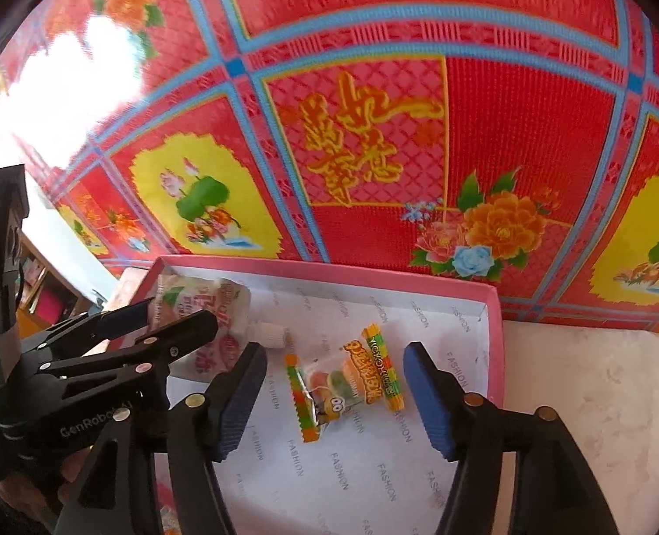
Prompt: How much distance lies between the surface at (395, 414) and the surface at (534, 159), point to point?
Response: 138mm

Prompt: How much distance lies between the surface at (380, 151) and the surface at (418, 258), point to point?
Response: 63mm

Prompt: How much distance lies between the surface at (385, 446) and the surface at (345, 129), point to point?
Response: 151mm

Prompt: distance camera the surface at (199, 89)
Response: 87mm

